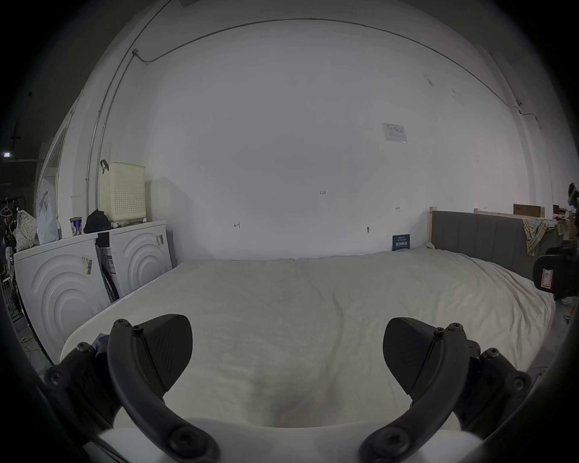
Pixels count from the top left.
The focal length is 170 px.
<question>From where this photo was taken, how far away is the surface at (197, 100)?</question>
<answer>roughly 1.093 metres</answer>
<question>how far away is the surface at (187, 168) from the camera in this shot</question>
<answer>roughly 1.189 metres</answer>
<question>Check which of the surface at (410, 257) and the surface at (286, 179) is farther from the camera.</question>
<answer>the surface at (286, 179)</answer>
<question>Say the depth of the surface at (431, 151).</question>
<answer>roughly 1.080 metres</answer>
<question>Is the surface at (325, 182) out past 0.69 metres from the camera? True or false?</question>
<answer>true</answer>
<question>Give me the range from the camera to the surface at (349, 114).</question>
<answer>roughly 1.083 metres</answer>
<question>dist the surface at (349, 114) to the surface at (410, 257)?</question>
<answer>roughly 1.143 metres</answer>
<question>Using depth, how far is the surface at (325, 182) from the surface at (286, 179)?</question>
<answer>roughly 0.275 metres</answer>
